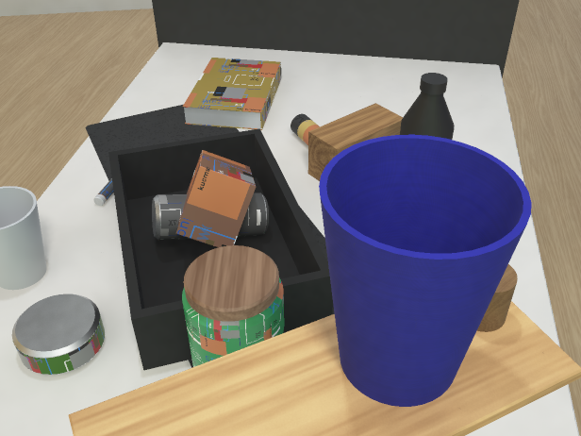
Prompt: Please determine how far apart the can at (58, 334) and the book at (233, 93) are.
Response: 529 mm

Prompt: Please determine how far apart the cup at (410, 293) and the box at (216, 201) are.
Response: 463 mm

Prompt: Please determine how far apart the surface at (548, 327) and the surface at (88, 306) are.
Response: 489 mm

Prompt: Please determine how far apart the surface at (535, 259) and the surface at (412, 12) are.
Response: 583 mm

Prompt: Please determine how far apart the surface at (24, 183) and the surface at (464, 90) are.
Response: 1401 mm

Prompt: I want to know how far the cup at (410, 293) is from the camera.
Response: 229 mm

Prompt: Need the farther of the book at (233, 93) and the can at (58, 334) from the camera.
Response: the book

